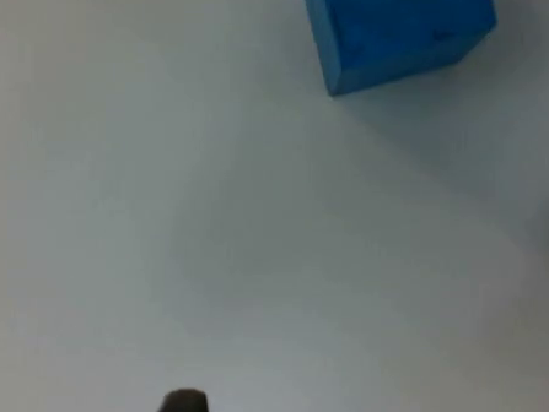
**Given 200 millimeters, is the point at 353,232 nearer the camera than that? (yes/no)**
no

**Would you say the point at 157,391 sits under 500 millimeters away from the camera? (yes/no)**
yes

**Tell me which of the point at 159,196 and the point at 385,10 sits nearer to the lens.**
the point at 385,10

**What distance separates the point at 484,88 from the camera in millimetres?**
282 millimeters

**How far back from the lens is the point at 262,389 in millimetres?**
275 millimeters

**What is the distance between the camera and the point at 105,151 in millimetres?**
281 millimeters

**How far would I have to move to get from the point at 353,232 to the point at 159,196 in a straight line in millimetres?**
74 millimeters

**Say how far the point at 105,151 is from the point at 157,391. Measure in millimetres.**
93 millimeters

